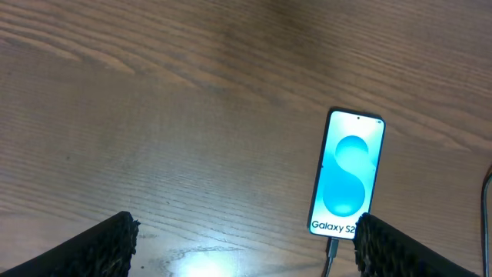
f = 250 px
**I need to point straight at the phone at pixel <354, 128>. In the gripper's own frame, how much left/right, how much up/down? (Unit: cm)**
13.2 cm right, 5.1 cm down

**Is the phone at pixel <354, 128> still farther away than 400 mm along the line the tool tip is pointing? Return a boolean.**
False

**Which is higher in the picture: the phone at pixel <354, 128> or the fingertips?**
The phone at pixel <354, 128>

